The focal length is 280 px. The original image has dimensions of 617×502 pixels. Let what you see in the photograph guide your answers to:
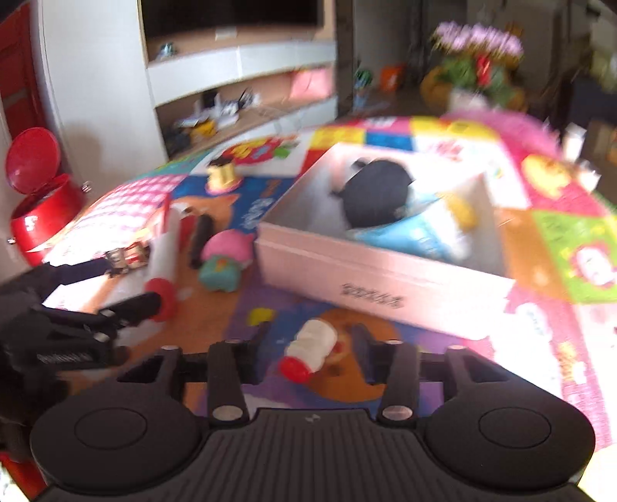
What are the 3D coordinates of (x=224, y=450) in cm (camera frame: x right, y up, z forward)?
(-1.7, -3.6, 4.4)

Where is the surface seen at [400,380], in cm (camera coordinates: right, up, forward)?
(2.4, -3.2, 7.0)

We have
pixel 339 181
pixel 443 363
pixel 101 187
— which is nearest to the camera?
pixel 443 363

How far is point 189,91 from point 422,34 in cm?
541.1

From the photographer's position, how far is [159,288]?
0.748 feet

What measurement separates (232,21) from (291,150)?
143.3 centimetres

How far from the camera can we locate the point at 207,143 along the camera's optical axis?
1.374 metres

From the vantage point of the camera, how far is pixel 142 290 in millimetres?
262

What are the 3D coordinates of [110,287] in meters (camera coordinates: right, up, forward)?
(-0.229, -0.031, 0.267)

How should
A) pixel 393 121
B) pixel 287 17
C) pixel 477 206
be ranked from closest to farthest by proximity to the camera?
pixel 477 206
pixel 393 121
pixel 287 17

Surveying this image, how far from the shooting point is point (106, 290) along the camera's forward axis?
263mm

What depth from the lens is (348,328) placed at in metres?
0.224

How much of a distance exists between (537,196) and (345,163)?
357 mm

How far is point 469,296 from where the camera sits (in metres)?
0.181

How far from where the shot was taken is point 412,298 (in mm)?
202

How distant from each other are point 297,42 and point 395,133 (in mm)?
1624

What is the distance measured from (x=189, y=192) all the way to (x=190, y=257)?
0.587ft

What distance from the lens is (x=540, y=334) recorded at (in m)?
0.209

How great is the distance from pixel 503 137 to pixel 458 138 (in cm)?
13.0

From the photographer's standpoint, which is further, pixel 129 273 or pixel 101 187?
pixel 101 187

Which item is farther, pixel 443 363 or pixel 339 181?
pixel 339 181

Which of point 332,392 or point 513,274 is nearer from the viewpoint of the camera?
point 332,392

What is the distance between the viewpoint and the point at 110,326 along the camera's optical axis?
0.133 meters
